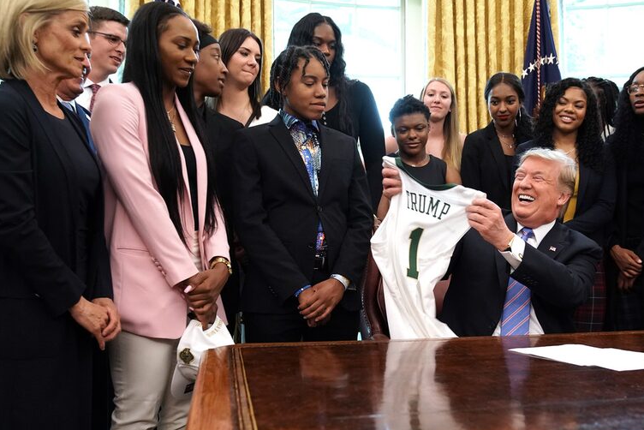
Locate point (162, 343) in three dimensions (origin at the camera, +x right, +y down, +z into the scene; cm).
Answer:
(-50, 40, 220)

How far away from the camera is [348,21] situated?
7159 mm

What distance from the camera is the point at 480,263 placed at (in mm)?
2530

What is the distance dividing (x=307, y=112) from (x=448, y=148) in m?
1.77

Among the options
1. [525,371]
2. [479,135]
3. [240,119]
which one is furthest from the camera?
[479,135]

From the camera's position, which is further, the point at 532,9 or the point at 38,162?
the point at 532,9

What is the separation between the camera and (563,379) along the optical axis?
4.62ft

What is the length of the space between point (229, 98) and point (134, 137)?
3.55ft

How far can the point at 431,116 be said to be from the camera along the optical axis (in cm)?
443

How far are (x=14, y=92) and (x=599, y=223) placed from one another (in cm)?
270

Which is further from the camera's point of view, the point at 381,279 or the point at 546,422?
the point at 381,279

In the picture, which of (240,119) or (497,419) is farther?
(240,119)

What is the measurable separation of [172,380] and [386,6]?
19.4 feet

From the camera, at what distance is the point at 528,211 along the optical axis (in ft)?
8.37

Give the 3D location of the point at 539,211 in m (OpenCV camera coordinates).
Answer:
(0.79, -0.01, 2.54)

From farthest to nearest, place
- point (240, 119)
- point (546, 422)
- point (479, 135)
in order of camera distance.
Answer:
1. point (479, 135)
2. point (240, 119)
3. point (546, 422)

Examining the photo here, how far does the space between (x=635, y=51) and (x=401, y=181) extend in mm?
5582

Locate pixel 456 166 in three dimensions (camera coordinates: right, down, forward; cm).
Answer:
(81, -29, 418)

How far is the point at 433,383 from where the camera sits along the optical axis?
1367 millimetres

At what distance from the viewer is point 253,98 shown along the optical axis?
3.32 metres

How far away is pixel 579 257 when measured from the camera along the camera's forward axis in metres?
2.52

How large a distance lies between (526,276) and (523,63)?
450 cm

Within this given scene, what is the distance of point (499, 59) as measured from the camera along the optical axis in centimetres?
693
